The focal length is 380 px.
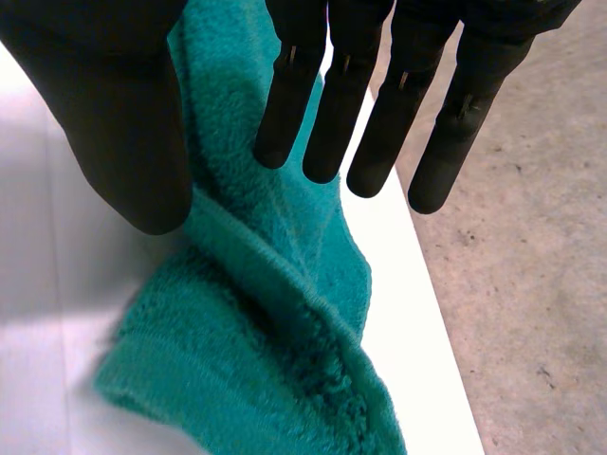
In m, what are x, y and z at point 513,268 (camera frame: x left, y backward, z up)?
(-0.302, -0.525, -0.063)

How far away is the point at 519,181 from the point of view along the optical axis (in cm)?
53.1

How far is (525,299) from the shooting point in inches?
20.24

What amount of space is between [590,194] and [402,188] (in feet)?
0.824

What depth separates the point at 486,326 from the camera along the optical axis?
53.6cm

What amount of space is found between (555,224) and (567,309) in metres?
0.114

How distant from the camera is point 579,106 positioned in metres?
0.503

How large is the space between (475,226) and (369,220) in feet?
0.706

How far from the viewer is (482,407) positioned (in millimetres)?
528

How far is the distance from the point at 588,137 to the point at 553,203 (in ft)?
0.314

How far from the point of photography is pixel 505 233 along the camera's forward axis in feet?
1.750

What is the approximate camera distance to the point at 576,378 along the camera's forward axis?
0.477 m

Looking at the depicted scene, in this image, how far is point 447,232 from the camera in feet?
1.887

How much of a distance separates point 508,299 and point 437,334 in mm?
113

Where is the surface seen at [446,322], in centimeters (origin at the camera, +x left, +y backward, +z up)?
(-22.1, -56.4, -14.9)

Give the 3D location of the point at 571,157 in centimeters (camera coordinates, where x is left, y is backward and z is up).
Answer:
(-36.8, -50.2, 9.0)

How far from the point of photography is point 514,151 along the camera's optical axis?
53.8cm

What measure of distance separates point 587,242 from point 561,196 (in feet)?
0.220
